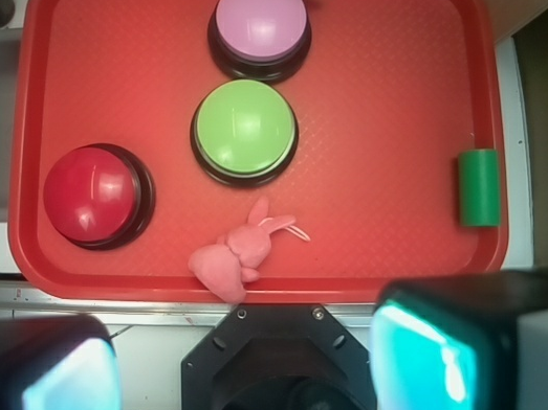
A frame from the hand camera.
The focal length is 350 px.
In terms of distance from the camera, by what margin does point <210, 27> exceed the red button near <90, 194>? Round it. Depth difference is 2 in.
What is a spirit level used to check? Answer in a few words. Whether a surface is level
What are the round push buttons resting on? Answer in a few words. A red tray
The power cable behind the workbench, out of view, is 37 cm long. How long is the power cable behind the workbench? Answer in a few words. 37 cm
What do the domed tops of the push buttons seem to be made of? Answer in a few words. Smooth, shiny plastic
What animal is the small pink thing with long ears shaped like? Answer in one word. Rabbit
